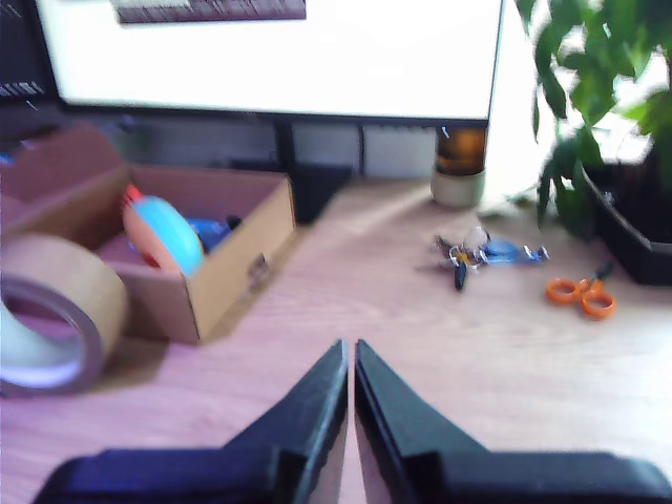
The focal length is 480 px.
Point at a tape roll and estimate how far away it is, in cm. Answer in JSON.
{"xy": [53, 273], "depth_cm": 30.7}
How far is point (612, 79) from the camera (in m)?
0.46
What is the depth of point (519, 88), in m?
0.63
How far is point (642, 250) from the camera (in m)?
0.41
